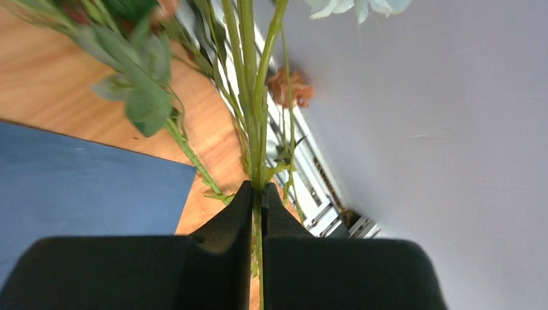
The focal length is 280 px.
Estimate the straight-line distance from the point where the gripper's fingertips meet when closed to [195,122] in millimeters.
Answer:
121

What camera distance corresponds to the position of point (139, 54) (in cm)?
18.3

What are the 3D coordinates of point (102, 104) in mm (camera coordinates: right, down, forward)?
(-126, -36, 205)

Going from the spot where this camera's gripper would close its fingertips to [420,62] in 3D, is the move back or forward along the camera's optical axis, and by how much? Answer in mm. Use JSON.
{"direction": "forward", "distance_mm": 22}

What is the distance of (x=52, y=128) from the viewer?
19.4 cm

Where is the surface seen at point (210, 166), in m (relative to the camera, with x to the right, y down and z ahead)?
(-0.057, 0.013, 0.261)

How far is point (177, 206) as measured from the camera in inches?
9.97

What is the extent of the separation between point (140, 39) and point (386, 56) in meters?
0.17

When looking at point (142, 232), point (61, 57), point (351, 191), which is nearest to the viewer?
point (61, 57)

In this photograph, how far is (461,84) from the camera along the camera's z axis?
0.16 meters

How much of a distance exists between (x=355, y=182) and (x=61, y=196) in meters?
0.31

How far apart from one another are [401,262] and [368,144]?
264 millimetres

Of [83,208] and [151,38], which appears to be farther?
[83,208]

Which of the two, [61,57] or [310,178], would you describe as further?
[310,178]

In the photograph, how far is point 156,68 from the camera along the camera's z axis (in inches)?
7.55

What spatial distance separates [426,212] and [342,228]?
5.57 inches

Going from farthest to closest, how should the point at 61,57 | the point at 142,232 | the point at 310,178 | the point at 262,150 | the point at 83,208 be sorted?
the point at 310,178 > the point at 142,232 > the point at 83,208 > the point at 61,57 > the point at 262,150

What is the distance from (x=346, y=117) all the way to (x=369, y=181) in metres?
0.10

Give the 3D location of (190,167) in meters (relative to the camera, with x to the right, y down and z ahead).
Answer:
(-0.073, 0.013, 0.251)

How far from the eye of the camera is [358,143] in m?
0.29

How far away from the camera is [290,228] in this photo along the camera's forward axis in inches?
3.32

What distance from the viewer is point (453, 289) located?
0.37m

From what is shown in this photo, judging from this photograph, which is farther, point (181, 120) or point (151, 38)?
point (181, 120)

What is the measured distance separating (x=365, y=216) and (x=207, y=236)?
0.39m

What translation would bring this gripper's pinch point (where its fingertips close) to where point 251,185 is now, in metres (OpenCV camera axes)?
(-0.004, -0.004, -0.012)

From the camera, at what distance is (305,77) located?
0.28 m

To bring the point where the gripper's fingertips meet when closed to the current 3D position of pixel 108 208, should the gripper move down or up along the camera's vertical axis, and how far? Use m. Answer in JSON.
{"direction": "down", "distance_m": 0.025}
